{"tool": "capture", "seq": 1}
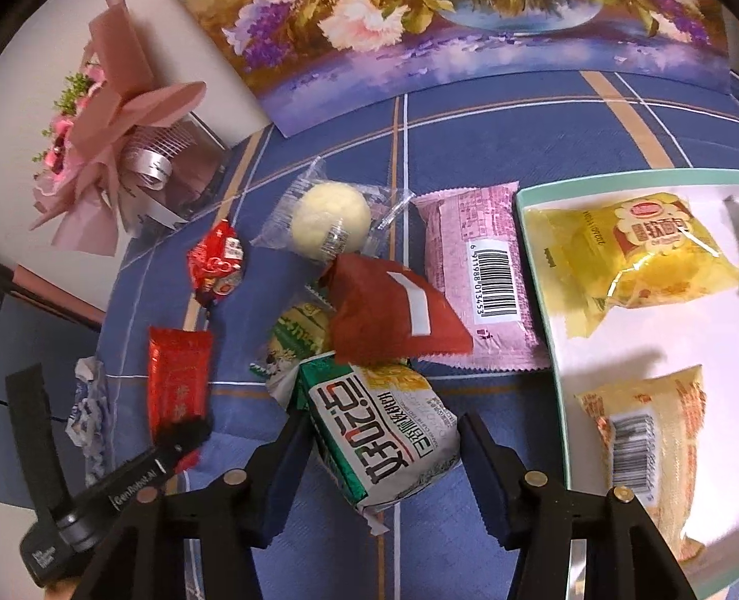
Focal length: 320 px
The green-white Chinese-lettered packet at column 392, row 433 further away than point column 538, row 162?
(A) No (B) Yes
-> A
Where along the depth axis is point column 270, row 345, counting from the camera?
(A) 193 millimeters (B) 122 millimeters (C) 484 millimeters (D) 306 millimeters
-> A
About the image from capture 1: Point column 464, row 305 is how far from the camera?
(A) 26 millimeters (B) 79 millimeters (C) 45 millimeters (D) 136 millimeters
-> D
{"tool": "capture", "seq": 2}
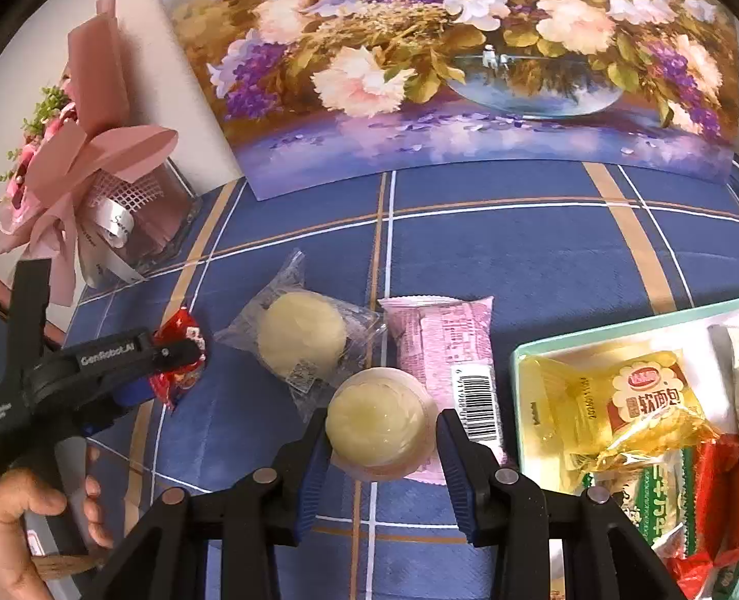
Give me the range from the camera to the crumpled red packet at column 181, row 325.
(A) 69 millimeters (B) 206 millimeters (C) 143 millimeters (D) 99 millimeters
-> B
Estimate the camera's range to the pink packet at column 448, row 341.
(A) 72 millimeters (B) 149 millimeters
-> B
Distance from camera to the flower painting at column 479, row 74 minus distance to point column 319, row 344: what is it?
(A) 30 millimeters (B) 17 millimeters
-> A
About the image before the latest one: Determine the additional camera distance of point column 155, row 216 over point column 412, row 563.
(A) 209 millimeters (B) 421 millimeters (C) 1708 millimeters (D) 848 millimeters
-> A
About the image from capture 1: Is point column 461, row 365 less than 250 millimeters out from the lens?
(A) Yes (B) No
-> A
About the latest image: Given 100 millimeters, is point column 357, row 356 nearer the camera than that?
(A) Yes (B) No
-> B
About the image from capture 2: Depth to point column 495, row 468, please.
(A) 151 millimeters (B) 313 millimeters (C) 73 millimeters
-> C
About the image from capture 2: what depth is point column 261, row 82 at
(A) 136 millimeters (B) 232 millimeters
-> B
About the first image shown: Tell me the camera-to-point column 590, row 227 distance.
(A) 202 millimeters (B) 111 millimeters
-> B
